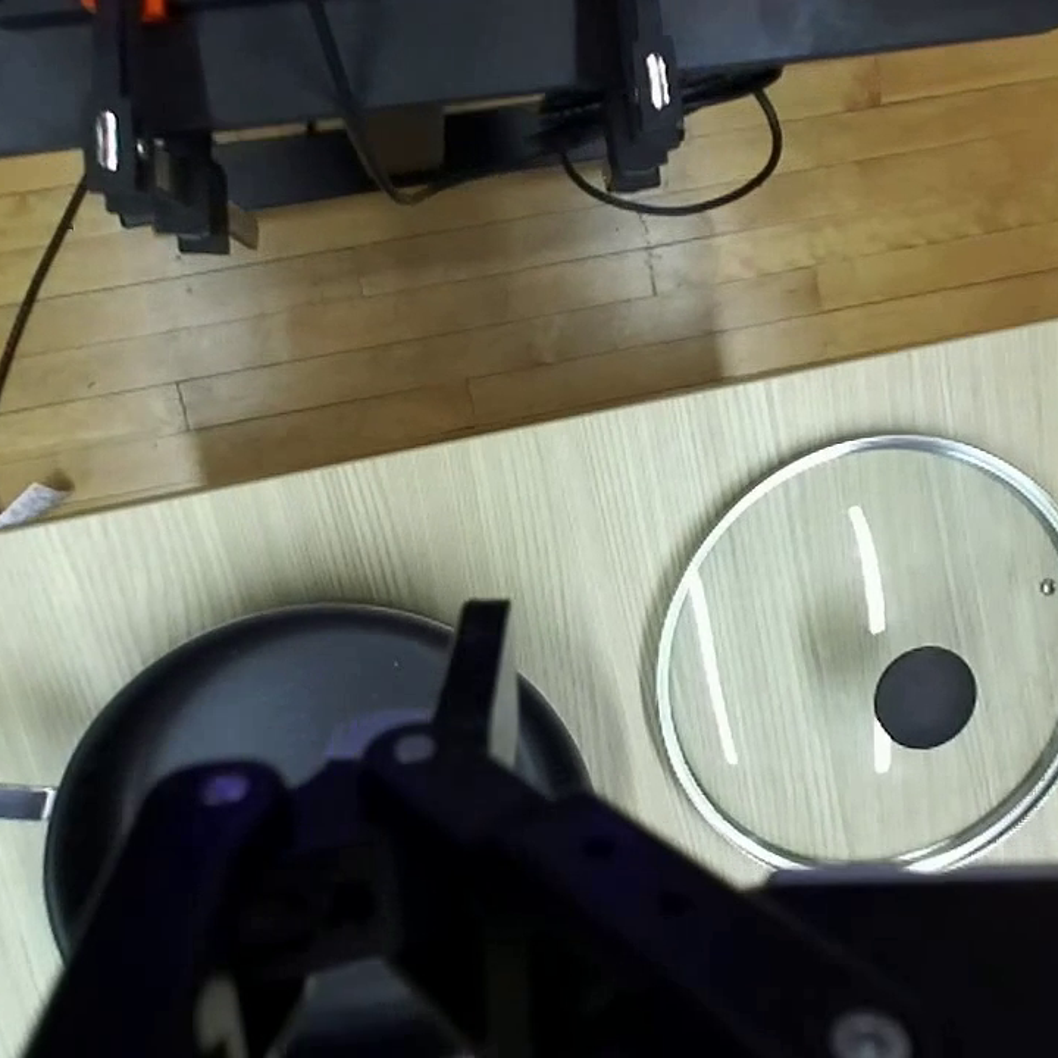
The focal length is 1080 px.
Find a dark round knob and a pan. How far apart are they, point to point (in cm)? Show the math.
Dark round knob: pixel (927, 685), depth ~ 57.6 cm
Pan: pixel (275, 692), depth ~ 58.8 cm
Difference across the image ~ 35.2 cm
Depth difference = 58.8 - 57.6 = 1.2 cm
Distance = sqrt(difference across the image**2 + depth difference**2) = sqrt(35.2**2 + 1.2**2) = 35.2 cm
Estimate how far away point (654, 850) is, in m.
0.093
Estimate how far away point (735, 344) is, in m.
1.296
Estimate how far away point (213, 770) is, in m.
0.108
